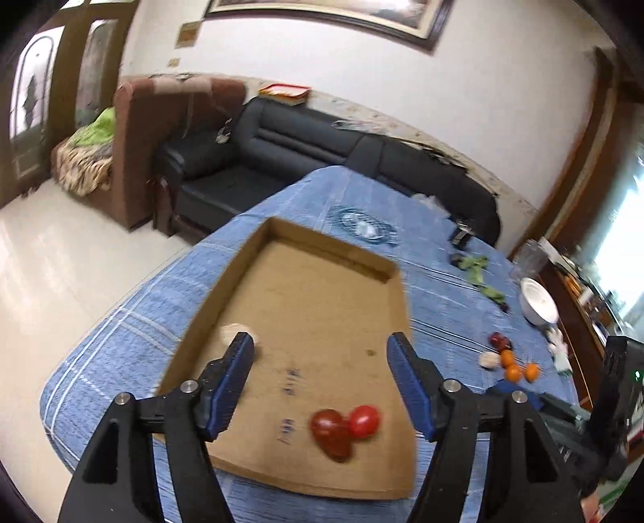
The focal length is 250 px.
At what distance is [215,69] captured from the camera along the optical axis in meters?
1.394

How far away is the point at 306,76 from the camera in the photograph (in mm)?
1316

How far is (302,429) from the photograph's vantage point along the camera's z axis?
6.97 inches

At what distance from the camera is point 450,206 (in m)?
1.286

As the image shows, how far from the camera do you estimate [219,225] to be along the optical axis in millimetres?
1111

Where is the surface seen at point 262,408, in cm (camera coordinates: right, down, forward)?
(-4.9, 11.6, 18.0)

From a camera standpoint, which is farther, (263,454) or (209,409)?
(263,454)

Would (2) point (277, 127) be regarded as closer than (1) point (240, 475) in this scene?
No

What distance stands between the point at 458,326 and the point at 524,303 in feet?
0.995

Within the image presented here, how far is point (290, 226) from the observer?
13.45 inches

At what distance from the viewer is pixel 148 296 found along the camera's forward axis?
8.32 inches

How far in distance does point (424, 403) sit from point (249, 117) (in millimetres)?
1705

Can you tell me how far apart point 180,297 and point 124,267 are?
1.241 metres

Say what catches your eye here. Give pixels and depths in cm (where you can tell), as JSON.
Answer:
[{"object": "brown armchair", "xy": [137, 133], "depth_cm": 86.4}, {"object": "shallow cardboard tray", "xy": [322, 306], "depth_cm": 29.2}, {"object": "black sofa", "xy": [306, 153], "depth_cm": 134.7}, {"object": "white bowl", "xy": [537, 302]}]

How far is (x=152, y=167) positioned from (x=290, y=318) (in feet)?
4.615

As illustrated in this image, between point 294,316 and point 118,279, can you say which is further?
point 118,279

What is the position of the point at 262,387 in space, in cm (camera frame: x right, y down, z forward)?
(-5.1, 10.1, 19.5)

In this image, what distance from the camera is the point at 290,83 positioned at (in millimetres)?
1368
